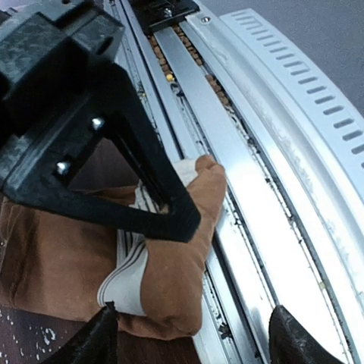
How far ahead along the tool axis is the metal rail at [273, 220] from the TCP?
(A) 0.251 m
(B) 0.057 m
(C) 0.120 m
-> B
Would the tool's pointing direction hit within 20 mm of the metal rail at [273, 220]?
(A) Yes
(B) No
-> B
